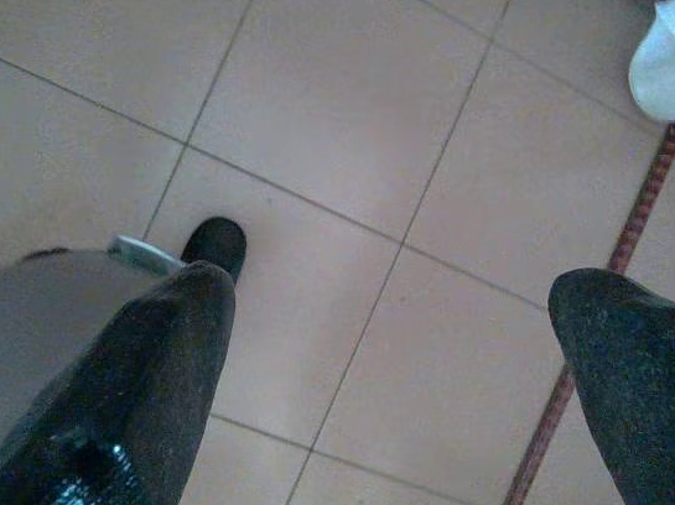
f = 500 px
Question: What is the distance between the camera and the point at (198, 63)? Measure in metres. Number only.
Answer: 0.600

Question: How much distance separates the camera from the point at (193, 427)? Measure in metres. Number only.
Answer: 0.079

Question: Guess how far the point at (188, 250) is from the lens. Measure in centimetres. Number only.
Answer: 61.4

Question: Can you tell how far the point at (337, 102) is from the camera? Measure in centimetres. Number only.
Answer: 62.9

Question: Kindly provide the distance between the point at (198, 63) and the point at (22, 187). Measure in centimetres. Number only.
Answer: 24.7

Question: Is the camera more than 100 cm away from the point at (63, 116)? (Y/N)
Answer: N.

